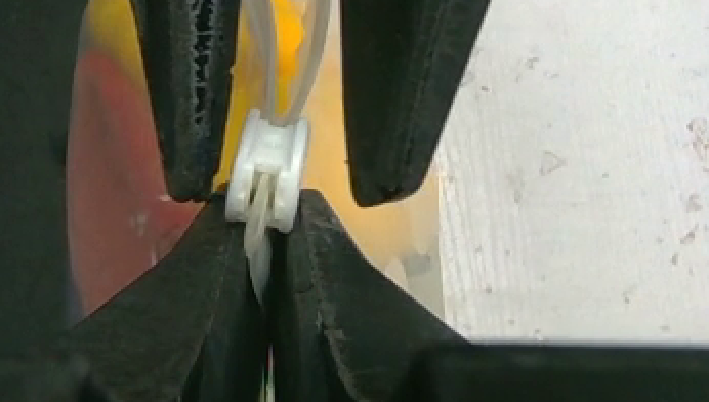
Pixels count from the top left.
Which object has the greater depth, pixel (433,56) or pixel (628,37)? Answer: pixel (628,37)
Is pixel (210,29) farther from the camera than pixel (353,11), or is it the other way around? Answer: pixel (353,11)
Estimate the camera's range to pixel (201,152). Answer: approx. 11.1cm
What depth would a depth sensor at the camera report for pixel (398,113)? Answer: approx. 11.6cm
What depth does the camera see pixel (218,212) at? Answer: approx. 12.3cm
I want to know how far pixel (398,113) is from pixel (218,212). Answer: approx. 2.9cm
